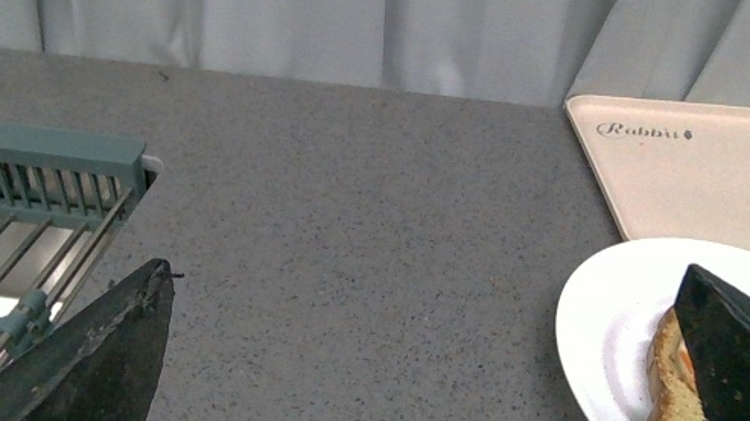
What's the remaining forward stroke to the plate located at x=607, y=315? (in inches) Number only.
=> 8.3
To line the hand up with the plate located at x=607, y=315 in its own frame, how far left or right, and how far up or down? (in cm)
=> right 14.7 / down 20.4
